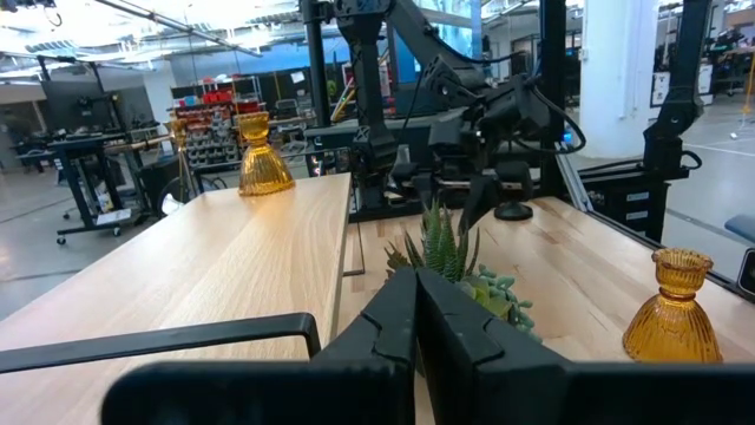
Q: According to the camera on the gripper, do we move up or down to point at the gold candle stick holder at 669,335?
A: In the picture, down.
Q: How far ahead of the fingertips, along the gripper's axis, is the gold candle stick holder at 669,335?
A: Around 15.1 centimetres to go.
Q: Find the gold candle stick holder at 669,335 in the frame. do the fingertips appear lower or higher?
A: The fingertips are higher in the frame.
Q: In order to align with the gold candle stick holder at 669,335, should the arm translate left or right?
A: That's right.
